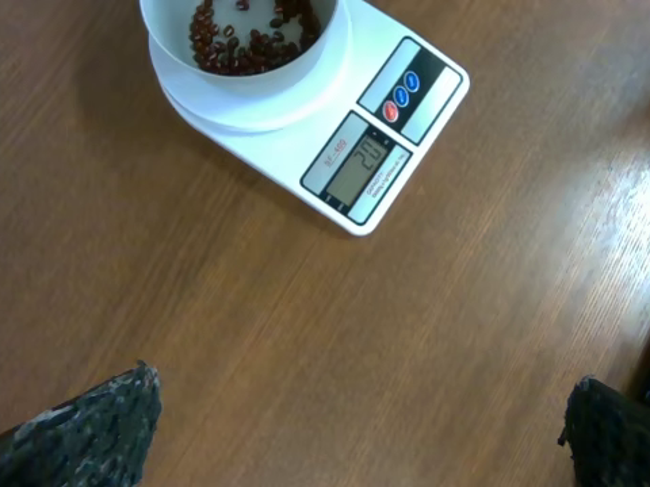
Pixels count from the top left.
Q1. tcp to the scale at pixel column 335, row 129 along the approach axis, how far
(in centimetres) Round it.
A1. 25 cm.

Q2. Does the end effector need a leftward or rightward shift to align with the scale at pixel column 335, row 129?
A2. The scale at pixel column 335, row 129? left.

